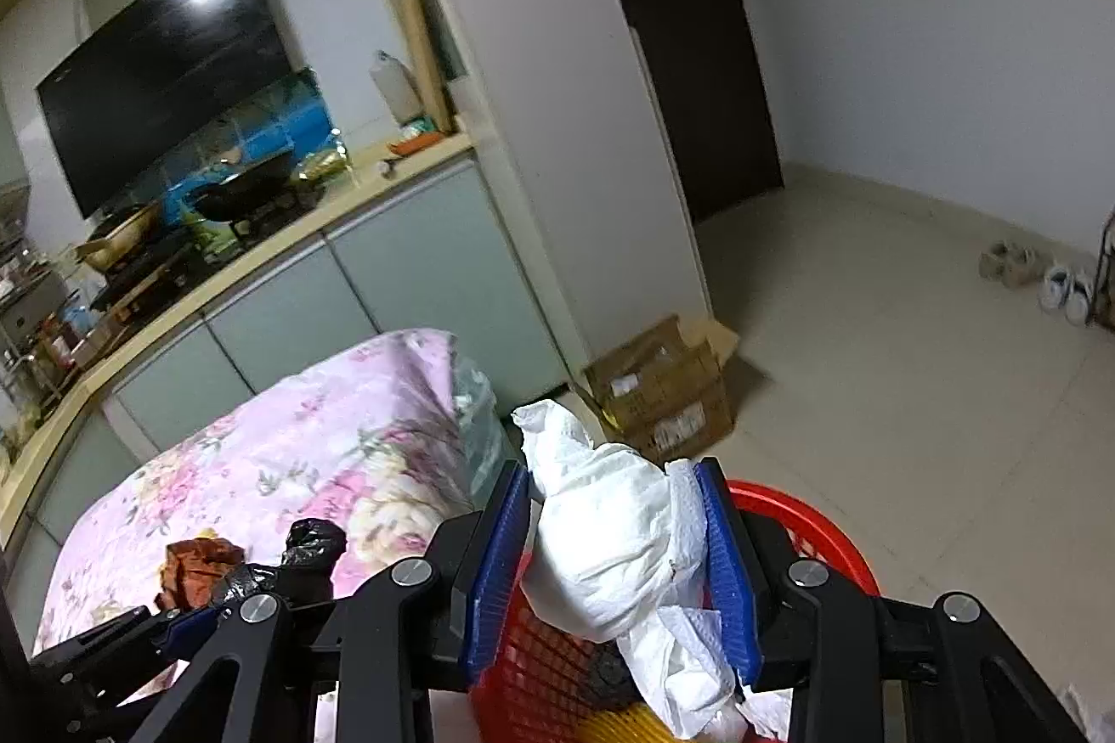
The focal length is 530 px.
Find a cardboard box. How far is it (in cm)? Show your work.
Pixel: (659, 398)
Edge pixels: (605, 431), (732, 354)
Apparent size = √((732 − 605)² + (431 − 354)²) = 149 px
Physical size ≈ 31.3 cm
Distance = focal length × physical size / apparent size = 530 × 31.3 / 149 = 111.3 cm
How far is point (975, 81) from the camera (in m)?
1.19
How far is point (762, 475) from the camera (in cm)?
106.7
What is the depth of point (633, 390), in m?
1.05
